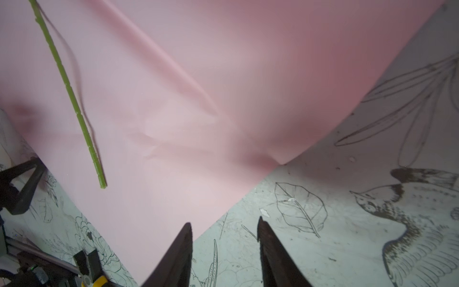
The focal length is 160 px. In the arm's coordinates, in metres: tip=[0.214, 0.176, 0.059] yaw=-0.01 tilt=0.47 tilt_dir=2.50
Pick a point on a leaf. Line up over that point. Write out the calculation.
Leaf: at (303, 212)
Spot straight below the gripper: (246, 190)
Error right in the image: about 0.046 m
Error up in the image: about -0.010 m
Image right, in the arm's axes = (cos(yaw), sin(yaw)) = (cos(-0.01), sin(-0.01)) = (1.000, -0.010)
Image up, in the arm's axes = (-sin(yaw), cos(yaw)) = (0.010, 1.000)
Move = error right * image right + error up * image up = 0.046 * (1.000, -0.010) + (-0.010) * (0.010, 1.000) = (0.046, -0.010) m
Target = tip + move = (0.214, 0.176) + (0.046, -0.010) = (0.260, 0.166) m
Length of the move = sqrt(0.046^2 + (-0.010)^2) = 0.047 m
Lined up to begin with (within 0.02 m)? 0.047 >= 0.02, so no
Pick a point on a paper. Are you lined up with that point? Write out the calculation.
Paper: at (211, 88)
Spot straight below the gripper: (246, 190)
Error right in the image: about -0.030 m
Error up in the image: about 0.082 m
Image right, in the arm's axes = (cos(yaw), sin(yaw)) = (cos(-0.01), sin(-0.01)) = (1.000, -0.010)
Image up, in the arm's axes = (-sin(yaw), cos(yaw)) = (0.010, 1.000)
Move = error right * image right + error up * image up = -0.030 * (1.000, -0.010) + 0.082 * (0.010, 1.000) = (-0.029, 0.082) m
Target = tip + move = (0.214, 0.176) + (-0.029, 0.082) = (0.185, 0.258) m
Length of the move = sqrt((-0.029)^2 + 0.082^2) = 0.087 m
Lined up (within 0.02 m)? 0.087 >= 0.02, so no
